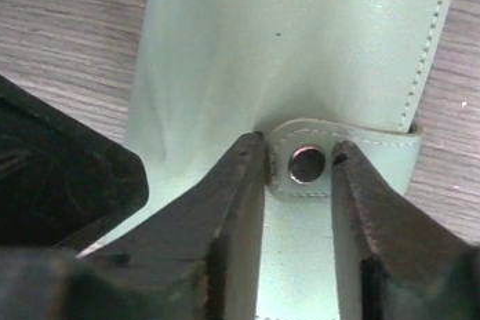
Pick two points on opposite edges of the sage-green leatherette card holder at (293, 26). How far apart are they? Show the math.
Real span ~ 7.6 cm
Edges: (131, 97), (415, 157)
Span in pixels = sqrt((415 - 131)**2 + (157 - 97)**2) = 290 px
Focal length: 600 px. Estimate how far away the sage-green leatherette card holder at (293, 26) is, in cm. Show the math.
Distance = focal length * real span / span in pixels = 600 * 7.6 / 290 = 15.7 cm
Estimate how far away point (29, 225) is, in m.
0.115
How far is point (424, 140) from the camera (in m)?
0.174
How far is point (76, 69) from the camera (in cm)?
17.8
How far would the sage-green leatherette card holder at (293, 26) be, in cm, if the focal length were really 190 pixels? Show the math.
Distance = focal length * real span / span in pixels = 190 * 7.6 / 290 = 5.0 cm
